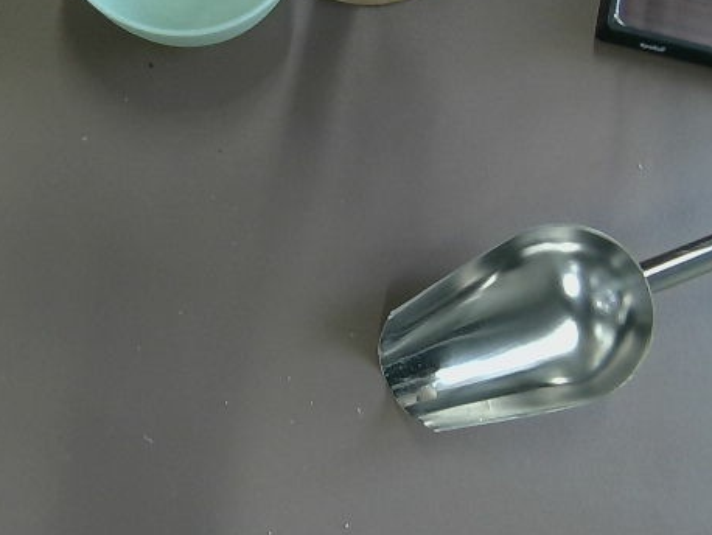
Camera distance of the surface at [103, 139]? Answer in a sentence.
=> Along the camera's viewing axis, the surface at [103, 139] is 16.2 in out.
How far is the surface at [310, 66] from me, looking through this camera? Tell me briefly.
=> The depth of the surface at [310, 66] is 16.9 in.
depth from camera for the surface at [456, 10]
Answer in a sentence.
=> The distance between the lens and the surface at [456, 10] is 17.3 in.
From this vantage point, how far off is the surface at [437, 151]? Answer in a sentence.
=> The photo places the surface at [437, 151] at a depth of 16.9 in.
